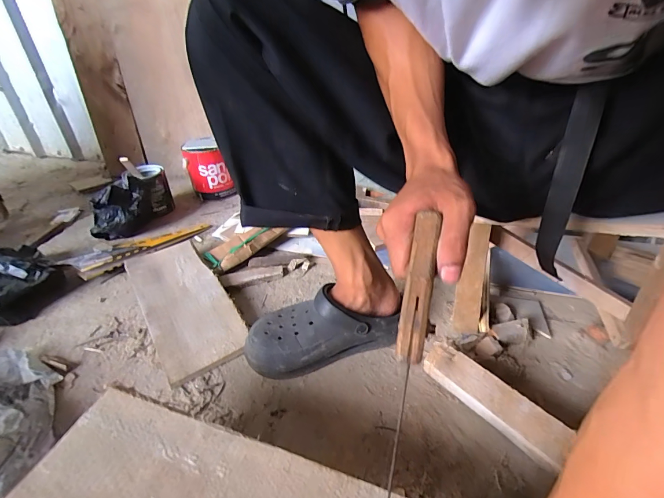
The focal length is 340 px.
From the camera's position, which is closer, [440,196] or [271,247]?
[440,196]

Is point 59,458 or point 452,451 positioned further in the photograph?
point 452,451

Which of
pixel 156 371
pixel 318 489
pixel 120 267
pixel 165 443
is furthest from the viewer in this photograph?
pixel 120 267

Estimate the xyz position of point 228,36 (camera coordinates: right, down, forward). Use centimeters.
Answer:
(-10.0, -20.7, 33.2)

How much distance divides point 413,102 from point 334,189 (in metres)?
0.149

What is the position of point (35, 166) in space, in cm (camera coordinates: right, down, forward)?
(-142.4, -39.6, 163.5)

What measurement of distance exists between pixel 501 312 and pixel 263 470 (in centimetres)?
46.2

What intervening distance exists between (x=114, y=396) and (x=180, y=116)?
3.221 ft

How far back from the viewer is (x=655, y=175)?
0.330 m

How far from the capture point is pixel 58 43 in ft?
5.405

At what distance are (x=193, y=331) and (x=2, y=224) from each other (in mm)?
939

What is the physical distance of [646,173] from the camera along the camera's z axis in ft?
1.098

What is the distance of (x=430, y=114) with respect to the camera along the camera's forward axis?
32.7cm

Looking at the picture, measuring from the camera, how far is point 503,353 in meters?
0.530

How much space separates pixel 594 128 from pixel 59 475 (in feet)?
1.992

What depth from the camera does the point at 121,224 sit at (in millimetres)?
853

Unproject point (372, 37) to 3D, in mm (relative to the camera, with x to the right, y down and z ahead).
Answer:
(45, -235, 378)

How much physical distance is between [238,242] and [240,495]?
555 mm

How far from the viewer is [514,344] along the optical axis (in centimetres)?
54.6

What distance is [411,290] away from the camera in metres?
0.251

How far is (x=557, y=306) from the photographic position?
0.622m

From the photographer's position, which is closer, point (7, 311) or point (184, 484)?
point (184, 484)

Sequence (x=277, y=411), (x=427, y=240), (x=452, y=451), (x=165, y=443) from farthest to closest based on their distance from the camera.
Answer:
(x=277, y=411) → (x=452, y=451) → (x=165, y=443) → (x=427, y=240)
